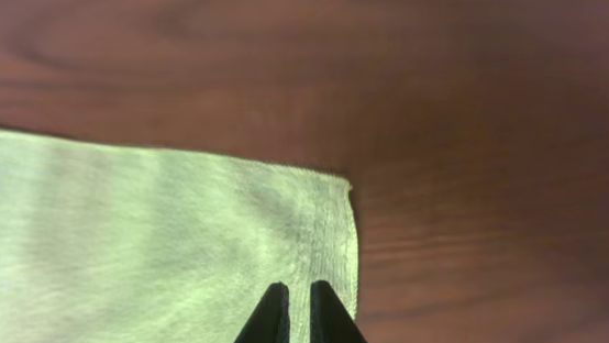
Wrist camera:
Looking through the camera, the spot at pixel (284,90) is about 233 millimeters away.
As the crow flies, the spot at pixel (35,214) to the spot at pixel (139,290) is 87 millimeters.
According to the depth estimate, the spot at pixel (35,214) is 223 millimeters from the camera.
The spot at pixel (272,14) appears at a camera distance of 245 millimeters.
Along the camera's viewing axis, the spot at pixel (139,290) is 210 millimeters out.
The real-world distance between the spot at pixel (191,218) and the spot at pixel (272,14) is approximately 147 millimeters.
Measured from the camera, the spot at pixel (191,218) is 218 millimeters away.
